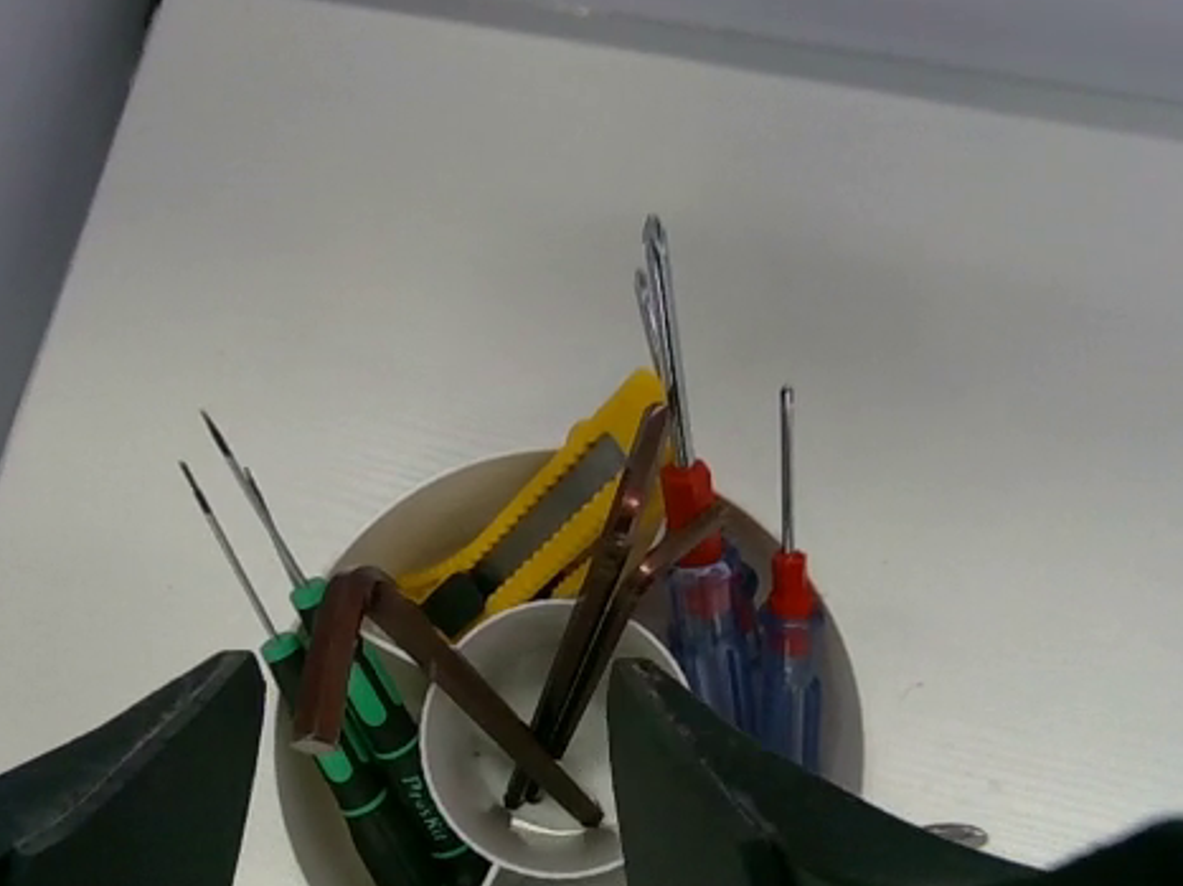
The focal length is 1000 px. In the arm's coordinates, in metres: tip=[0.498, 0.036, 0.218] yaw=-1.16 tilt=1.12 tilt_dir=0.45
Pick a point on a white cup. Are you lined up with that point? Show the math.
White cup: pixel (536, 839)
Going straight down, the gripper lands at: (468, 715)
Error right in the image ≈ 0.015 m
Error up in the image ≈ -0.026 m
Image right, in the arm's axes = (cos(yaw), sin(yaw)) = (cos(-1.16), sin(-1.16)) = (0.399, -0.917)
Image up, in the arm's axes = (-sin(yaw), cos(yaw)) = (0.917, 0.399)
Move = error right · image right + error up · image up = 0.015 · (0.399, -0.917) + (-0.026) · (0.917, 0.399) = (-0.018, -0.024) m
Goal = tip + move = (0.498, 0.036) + (-0.018, -0.024) = (0.480, 0.012) m
Distance to move = √((-0.018)² + (-0.024)²) = 0.030 m
Lined up (within 0.02 m)? 0.030 ≥ 0.02, so no
